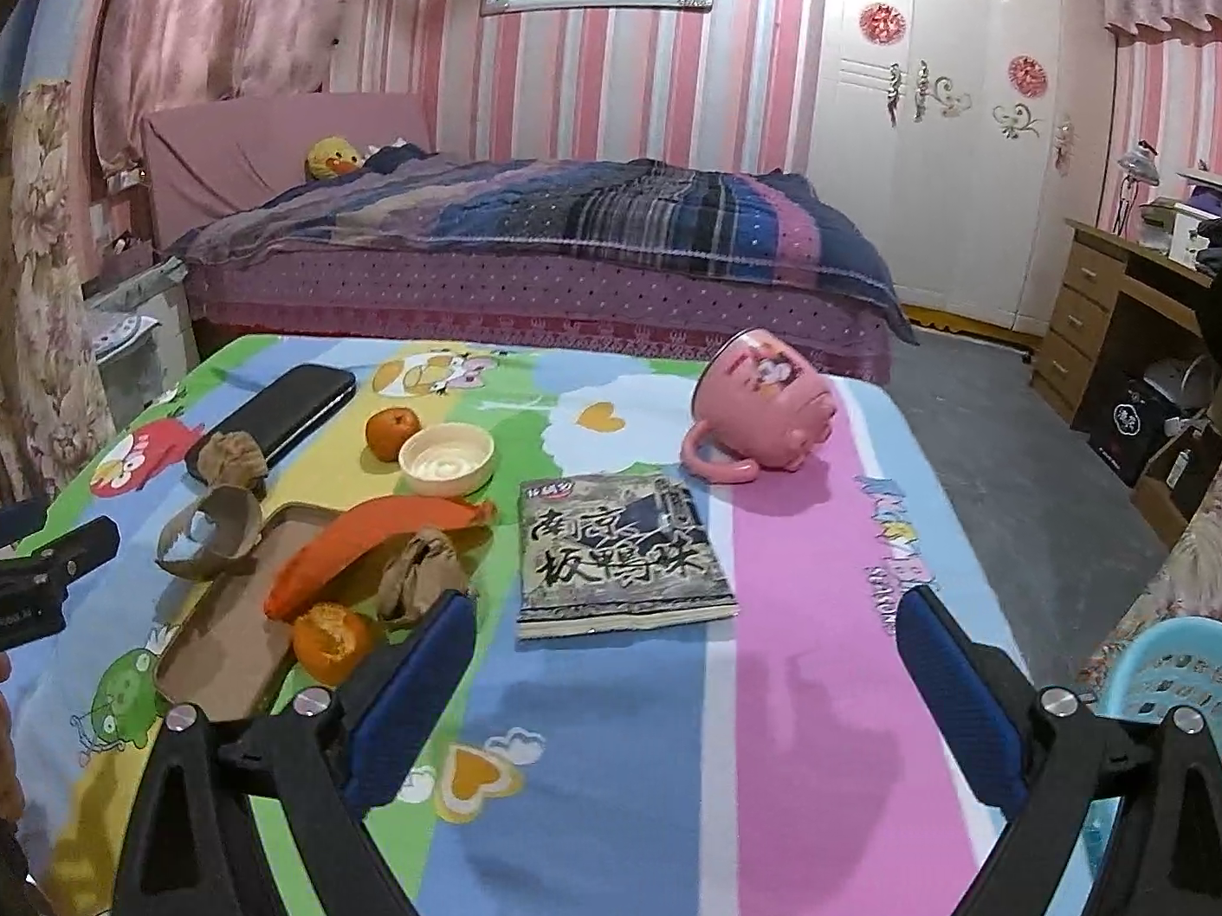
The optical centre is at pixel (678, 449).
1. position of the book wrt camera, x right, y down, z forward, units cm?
[-3.0, 5.6, 25.3]
